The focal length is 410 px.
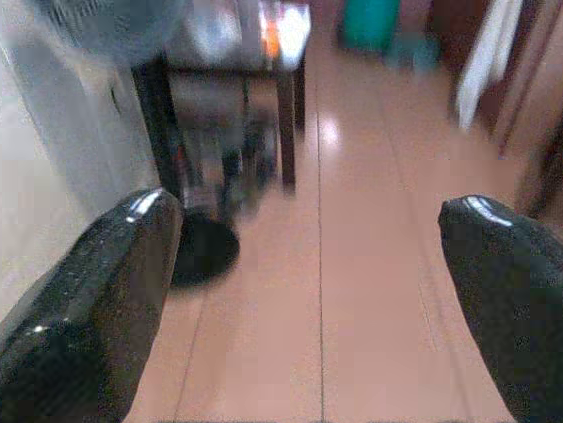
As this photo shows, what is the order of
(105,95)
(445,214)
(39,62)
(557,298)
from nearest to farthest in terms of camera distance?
(557,298) < (445,214) < (39,62) < (105,95)

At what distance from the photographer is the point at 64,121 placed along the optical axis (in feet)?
2.732

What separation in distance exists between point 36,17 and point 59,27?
31 mm

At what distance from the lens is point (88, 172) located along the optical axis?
0.925 m

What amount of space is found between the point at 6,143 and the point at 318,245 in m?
0.776

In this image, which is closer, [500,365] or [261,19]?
[500,365]

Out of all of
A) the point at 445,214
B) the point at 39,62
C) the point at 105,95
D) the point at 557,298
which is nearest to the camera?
the point at 557,298

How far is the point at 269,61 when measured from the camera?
1009 millimetres

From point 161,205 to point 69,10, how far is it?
0.691 meters

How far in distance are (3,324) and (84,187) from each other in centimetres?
94.6

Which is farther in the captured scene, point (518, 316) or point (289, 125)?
point (289, 125)

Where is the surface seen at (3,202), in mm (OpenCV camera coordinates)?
(-471, -16, 694)

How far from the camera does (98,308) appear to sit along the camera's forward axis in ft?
0.206

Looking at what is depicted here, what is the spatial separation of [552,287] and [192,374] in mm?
928

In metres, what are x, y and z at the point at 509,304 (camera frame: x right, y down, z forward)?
(0.042, 0.017, 0.073)

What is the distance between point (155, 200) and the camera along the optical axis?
0.271 feet

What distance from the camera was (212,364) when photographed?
90.8 cm

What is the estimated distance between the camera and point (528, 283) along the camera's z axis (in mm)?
68

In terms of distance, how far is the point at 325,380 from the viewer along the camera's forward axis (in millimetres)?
874

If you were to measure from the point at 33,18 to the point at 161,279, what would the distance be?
0.696 meters

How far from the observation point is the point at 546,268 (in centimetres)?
6.5

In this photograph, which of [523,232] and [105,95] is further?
[105,95]

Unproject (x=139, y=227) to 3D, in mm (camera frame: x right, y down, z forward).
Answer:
(-25, 3, 73)
